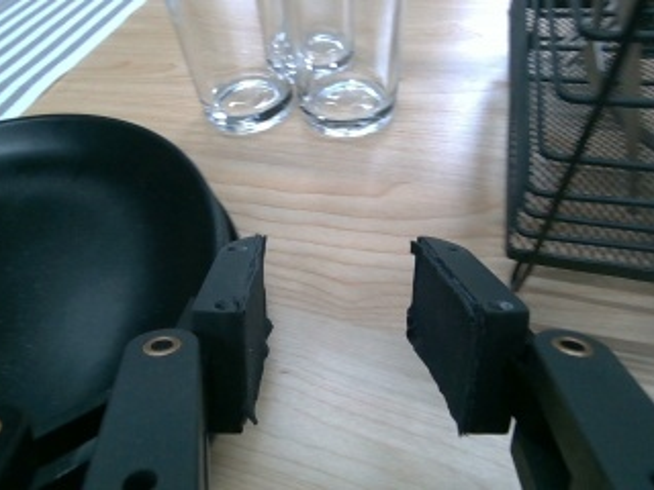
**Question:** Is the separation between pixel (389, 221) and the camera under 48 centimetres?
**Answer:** Yes

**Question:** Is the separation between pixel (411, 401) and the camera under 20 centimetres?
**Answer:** Yes

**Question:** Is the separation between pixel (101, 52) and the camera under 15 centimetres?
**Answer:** No

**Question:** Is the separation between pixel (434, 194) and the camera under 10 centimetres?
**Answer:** No

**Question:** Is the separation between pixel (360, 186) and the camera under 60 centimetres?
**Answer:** Yes

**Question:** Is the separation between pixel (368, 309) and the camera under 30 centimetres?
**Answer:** Yes

